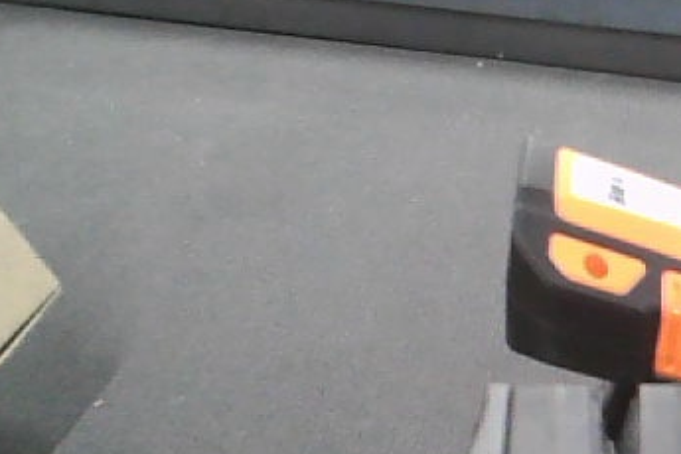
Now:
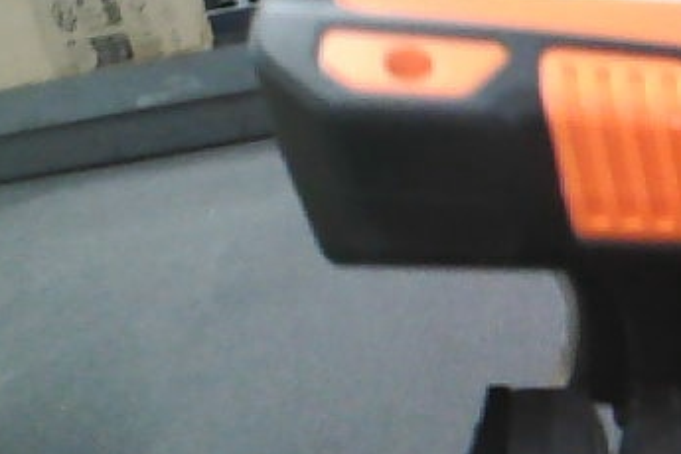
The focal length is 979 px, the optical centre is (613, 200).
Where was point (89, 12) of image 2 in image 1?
out of view
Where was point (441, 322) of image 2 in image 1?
[413, 277]
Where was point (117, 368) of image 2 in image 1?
[121, 242]
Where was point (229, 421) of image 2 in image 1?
[231, 320]
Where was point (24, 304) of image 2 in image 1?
[19, 149]
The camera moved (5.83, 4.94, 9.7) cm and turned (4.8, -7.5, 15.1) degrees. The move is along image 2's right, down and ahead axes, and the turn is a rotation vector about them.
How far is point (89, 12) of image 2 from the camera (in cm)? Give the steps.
In image 1: out of view, so can't triangulate
Depth by eye ≈ 88.3 cm
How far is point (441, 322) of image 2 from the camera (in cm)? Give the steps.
In image 1: (413, 277)
Lens distortion: small
Without the rotation = (413, 277) rotated by (-4.8, 7.5, -15.1) degrees = (578, 390)
Shift in x = 578 − 441 = 137 px
Pixels from centre = 578 − 613 = -35 px
Depth = (focal length × move right − pixels from centre × move ahead) / shift = (979 × 5.83 − (-35) × 9.7) / 137 = (5707.57 − (-339.5)) / 137 = 6047.07 / 137 = 44.1 cm
